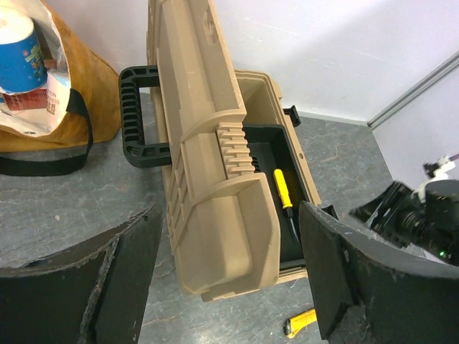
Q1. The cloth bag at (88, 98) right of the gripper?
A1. No.

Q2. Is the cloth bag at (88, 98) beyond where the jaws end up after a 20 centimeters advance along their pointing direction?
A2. Yes.

